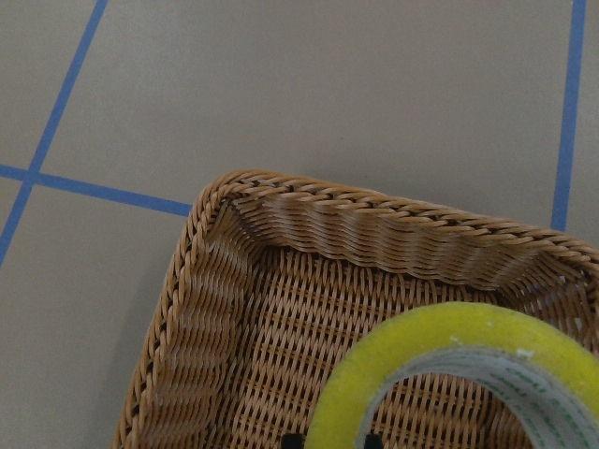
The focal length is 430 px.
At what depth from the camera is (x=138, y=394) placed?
0.236 metres

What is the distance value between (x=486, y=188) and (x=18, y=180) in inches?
14.46

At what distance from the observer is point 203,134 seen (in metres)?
0.348

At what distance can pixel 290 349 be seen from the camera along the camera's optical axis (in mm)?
287

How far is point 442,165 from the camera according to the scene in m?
0.325

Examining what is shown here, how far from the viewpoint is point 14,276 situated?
33.3cm

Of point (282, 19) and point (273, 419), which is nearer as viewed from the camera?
point (273, 419)

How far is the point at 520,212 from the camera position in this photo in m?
0.311

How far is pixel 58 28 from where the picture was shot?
386 mm

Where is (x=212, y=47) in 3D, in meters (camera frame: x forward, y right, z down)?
(0.367, -0.073, -0.152)

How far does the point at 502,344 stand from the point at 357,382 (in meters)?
0.043

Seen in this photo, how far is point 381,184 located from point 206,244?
0.140m

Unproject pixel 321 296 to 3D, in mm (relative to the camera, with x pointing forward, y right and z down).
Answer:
(295, 15, 48)

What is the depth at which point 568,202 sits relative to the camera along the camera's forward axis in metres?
0.310

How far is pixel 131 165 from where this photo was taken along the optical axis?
1.138ft

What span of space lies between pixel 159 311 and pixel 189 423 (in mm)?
76

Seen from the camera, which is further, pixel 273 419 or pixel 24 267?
pixel 24 267

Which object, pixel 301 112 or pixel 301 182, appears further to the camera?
pixel 301 112

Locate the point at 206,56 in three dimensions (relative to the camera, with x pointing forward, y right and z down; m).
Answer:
(0.365, -0.078, -0.143)

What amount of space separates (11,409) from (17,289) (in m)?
0.086

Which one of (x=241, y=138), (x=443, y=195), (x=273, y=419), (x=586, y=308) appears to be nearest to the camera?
(x=586, y=308)

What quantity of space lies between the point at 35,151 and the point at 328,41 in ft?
0.847

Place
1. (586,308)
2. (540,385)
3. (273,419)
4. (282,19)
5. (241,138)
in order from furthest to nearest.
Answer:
(282,19) > (241,138) > (273,419) > (586,308) > (540,385)
